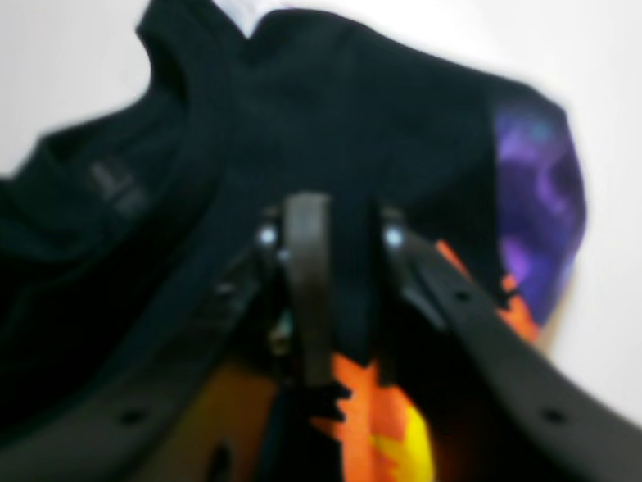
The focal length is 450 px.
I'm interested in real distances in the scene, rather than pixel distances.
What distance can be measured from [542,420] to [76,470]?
5.4cm

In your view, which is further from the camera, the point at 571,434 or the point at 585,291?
the point at 585,291

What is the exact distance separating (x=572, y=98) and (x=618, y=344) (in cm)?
12.7

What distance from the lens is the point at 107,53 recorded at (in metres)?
0.280

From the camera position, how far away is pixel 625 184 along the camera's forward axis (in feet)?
0.676

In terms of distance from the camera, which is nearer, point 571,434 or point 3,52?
point 571,434

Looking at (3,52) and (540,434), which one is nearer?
(540,434)

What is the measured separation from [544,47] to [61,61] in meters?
0.281

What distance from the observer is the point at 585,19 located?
248 millimetres

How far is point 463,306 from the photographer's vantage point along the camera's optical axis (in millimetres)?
77

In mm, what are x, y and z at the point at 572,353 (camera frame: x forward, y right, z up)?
(180, 106, -47)

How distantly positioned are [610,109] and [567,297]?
0.346 feet

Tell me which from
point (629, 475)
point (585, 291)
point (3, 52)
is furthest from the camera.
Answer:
point (3, 52)

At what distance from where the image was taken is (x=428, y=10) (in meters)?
0.264

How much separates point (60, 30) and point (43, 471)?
318 mm

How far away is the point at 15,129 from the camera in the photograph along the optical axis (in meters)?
0.265

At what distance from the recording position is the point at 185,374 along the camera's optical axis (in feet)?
0.219

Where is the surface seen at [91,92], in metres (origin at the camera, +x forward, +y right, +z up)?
(0.270, -0.131, 0.085)

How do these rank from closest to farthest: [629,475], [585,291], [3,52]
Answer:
[629,475] < [585,291] < [3,52]

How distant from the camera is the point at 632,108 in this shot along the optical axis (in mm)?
222

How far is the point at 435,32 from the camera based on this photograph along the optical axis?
257 mm

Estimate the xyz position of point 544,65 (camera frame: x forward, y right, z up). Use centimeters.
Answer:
(23.9, 12.1, 9.5)
